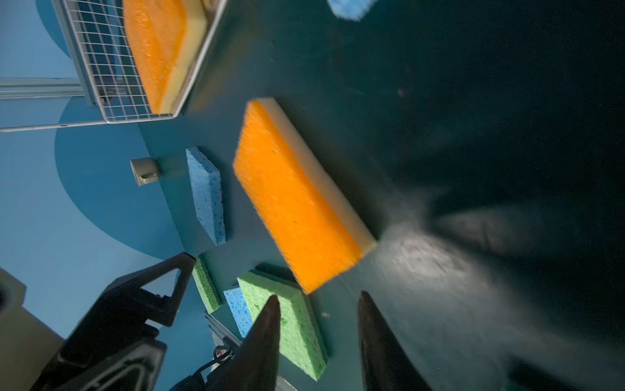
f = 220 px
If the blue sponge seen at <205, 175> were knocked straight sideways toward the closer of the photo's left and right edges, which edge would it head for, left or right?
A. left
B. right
A
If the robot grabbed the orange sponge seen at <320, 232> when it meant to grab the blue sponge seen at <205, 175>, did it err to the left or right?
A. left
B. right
B
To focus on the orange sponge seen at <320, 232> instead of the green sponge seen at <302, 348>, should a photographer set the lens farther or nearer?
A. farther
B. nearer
B
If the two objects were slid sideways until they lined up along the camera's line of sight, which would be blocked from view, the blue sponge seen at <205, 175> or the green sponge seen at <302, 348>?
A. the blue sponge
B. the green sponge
A
